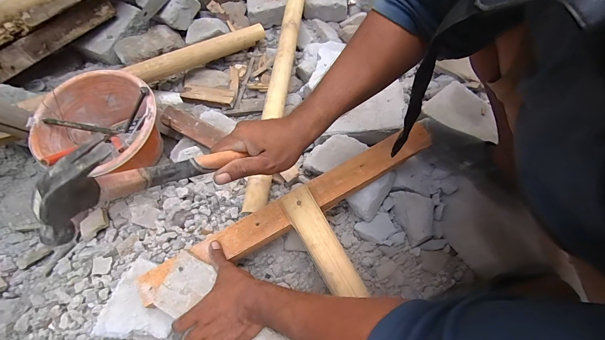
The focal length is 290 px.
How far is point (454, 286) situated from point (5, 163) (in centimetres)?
118.6

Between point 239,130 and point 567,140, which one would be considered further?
point 239,130

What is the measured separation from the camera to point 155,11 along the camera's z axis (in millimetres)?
893

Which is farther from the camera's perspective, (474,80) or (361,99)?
(474,80)

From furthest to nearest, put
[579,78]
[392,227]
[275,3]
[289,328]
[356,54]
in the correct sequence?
[275,3], [392,227], [356,54], [289,328], [579,78]

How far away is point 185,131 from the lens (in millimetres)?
739

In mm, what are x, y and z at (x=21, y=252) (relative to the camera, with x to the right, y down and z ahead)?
(-673, 197, 705)

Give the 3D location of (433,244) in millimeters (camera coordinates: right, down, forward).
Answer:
(284, 161, 635)

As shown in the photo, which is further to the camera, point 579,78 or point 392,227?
point 392,227

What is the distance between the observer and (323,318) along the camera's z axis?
0.324 m

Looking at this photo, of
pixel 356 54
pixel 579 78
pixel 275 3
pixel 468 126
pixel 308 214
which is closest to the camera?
pixel 579 78

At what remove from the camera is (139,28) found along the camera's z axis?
94.1cm

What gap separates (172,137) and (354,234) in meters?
0.558

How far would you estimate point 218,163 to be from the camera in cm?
35.7

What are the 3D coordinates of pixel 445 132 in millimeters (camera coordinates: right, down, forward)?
(335, -89, 688)

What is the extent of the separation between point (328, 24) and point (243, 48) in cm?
30.7

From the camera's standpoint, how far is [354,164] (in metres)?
0.585

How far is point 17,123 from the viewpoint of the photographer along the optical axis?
64.7 centimetres

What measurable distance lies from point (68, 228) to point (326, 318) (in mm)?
265

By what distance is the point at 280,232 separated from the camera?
554mm

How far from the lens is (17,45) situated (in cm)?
77.0

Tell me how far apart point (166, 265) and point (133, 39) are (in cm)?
71.2

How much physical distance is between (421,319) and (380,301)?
6.3 cm
